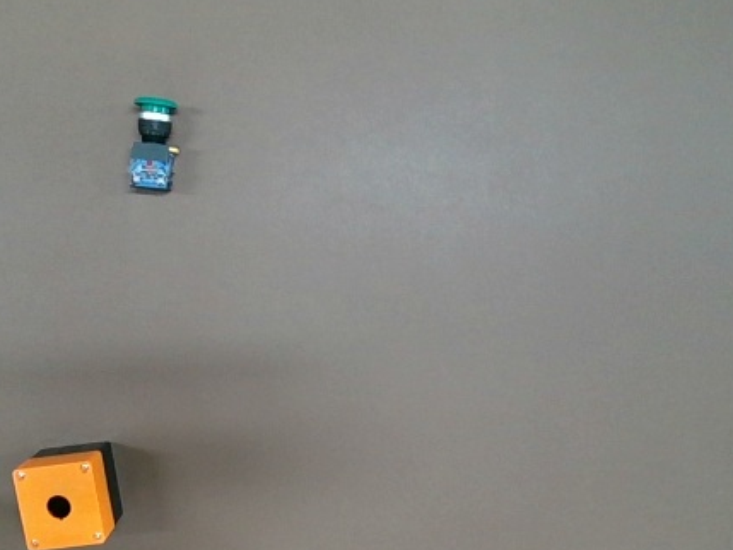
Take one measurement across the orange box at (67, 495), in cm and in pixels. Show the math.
Real size ≈ 8.8 cm
Opposite edges: (60, 449), (76, 545)
Size in pixels = √((76 - 60)² + (545 - 449)²) = 97 px
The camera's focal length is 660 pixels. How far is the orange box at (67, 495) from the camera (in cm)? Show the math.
Depth = focal length · real size / size in pixels = 660 · 8.8 / 97 = 59.9 cm
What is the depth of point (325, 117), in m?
0.60
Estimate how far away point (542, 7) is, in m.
0.58
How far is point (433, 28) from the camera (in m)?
0.59
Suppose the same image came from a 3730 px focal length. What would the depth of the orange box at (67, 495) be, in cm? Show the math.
Depth = focal length · real size / size in pixels = 3730 · 8.8 / 97 = 338.4 cm
